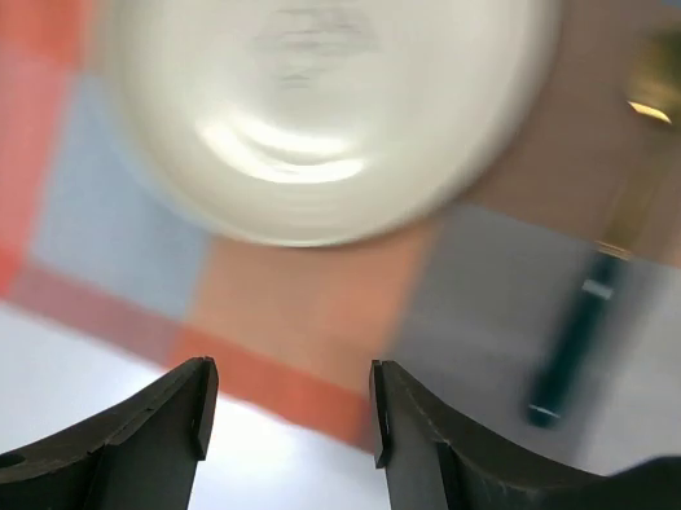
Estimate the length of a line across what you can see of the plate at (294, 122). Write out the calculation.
Actual size ≈ 19.5 cm
Edges: (122, 122), (519, 122)
Size in the image = 519 - 122 = 397 px
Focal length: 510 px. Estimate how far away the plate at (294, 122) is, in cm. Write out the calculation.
Distance from the camera = focal length · actual size / size in the image = 510 · 19.5 / 397 = 25.1 cm
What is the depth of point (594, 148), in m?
0.220
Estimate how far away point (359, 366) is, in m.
0.250
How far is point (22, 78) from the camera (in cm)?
27.0
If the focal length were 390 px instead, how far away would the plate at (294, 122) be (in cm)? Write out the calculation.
Distance from the camera = focal length · actual size / size in the image = 390 · 19.5 / 397 = 19.2 cm
